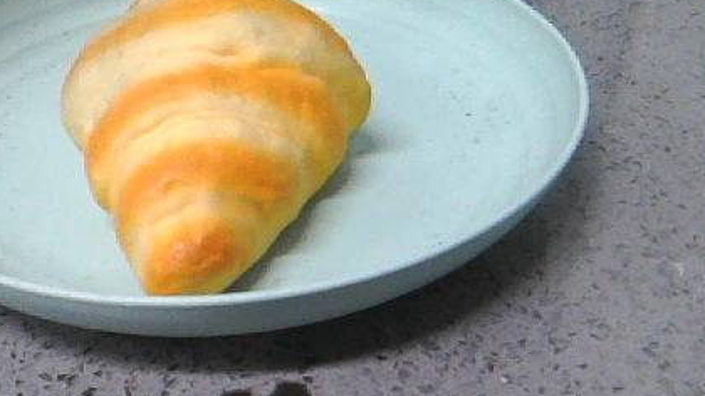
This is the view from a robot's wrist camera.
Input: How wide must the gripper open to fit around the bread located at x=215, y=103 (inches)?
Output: Around 2.9 inches, I'd say.
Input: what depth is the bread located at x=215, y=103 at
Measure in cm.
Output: 19.6 centimeters, roughly.
